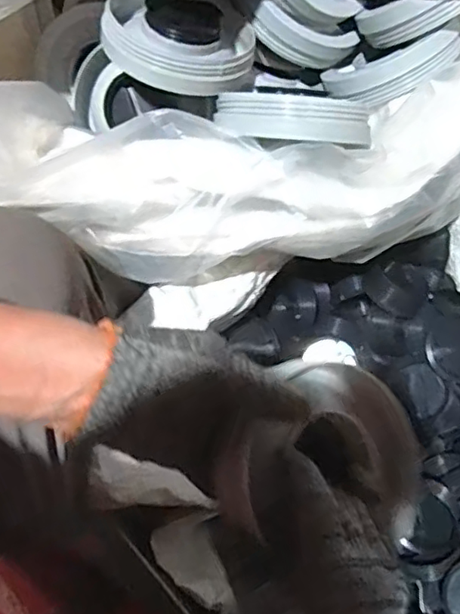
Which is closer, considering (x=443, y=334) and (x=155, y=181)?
(x=155, y=181)

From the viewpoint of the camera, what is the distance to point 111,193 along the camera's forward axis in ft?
1.58

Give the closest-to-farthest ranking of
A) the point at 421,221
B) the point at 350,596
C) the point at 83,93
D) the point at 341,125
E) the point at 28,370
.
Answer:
the point at 350,596
the point at 28,370
the point at 341,125
the point at 421,221
the point at 83,93

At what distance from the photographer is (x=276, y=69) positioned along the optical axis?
0.61 metres

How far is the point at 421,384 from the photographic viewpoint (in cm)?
63.7

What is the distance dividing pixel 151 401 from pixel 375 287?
1.239 ft

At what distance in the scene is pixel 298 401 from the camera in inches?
12.84

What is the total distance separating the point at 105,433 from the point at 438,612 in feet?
1.38

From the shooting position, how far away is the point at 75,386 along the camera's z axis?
0.31 metres

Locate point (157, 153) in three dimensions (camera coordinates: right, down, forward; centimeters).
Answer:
(-5.9, -12.7, 49.9)

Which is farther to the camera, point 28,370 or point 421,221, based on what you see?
point 421,221

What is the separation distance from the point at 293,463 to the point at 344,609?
7.8cm

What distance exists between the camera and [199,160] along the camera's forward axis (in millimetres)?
494

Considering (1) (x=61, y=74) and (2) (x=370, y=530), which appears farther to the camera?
(1) (x=61, y=74)

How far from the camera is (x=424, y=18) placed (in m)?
0.50

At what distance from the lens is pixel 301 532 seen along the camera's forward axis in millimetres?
303

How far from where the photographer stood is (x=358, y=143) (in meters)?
0.47

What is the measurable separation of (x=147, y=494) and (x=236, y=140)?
299mm

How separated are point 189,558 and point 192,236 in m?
0.28

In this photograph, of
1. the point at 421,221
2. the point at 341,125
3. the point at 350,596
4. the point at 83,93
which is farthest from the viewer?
the point at 83,93

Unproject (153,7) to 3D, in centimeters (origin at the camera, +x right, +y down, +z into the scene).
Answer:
(-6.8, -26.7, 54.1)

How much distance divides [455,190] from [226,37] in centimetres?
25.9

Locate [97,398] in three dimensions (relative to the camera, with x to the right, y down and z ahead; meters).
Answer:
(-0.067, 0.047, 0.310)
